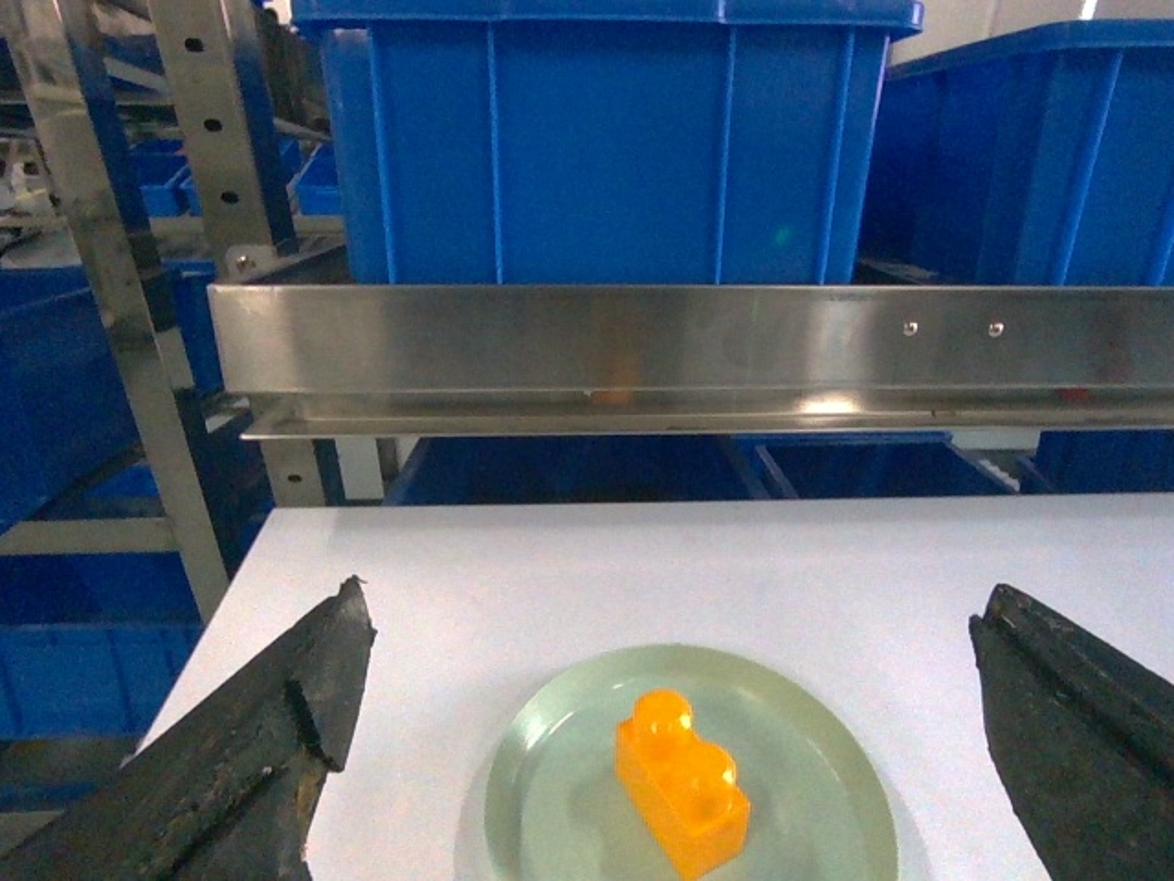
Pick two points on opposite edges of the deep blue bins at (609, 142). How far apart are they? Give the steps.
Physical size ≈ 31.3 cm
Edges: (334, 142), (870, 142)
Size in pixels = 870 − 334 = 536 px
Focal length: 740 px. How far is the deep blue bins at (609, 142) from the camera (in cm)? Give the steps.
Distance = focal length × physical size ÷ size in pixels = 740 × 31.3 ÷ 536 = 43.2 cm
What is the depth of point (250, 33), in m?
0.51
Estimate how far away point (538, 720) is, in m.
0.38
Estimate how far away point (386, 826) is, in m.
0.34
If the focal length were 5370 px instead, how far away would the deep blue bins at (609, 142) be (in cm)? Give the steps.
Distance = focal length × physical size ÷ size in pixels = 5370 × 31.3 ÷ 536 = 313.6 cm
